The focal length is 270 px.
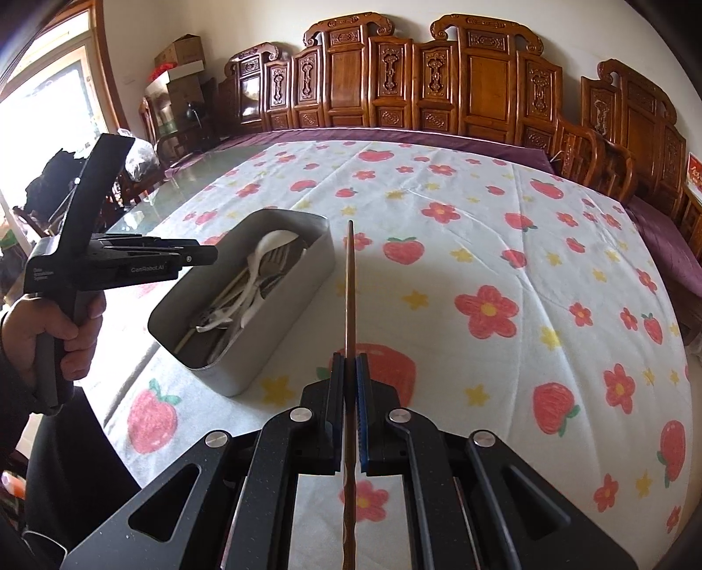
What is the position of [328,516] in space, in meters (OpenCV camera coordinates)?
(-0.015, 0.157, 0.144)

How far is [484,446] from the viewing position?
6.2 centimetres

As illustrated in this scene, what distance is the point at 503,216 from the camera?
352mm

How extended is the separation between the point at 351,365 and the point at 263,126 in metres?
1.81

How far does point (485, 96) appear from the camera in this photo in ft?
2.72

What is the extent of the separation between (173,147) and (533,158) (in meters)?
2.01

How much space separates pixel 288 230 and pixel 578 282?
0.38 m

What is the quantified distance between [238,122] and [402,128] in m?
1.17

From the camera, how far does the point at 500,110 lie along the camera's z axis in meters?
0.83

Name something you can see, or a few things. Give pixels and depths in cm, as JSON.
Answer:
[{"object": "brown wooden chopstick", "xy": [349, 285], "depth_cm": 15.8}, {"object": "round table", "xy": [482, 245], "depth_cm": 31.1}, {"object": "grey metal utensil box", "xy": [281, 324], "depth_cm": 24.4}]

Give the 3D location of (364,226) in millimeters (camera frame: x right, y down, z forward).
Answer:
(21, -95, 362)

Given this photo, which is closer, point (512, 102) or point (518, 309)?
point (518, 309)

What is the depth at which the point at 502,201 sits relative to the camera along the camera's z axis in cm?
38.0

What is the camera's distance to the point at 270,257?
0.29 metres

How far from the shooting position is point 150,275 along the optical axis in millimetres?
144

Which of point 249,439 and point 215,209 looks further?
point 215,209

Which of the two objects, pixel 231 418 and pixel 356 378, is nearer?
pixel 356 378

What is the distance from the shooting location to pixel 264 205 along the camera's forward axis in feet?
1.47
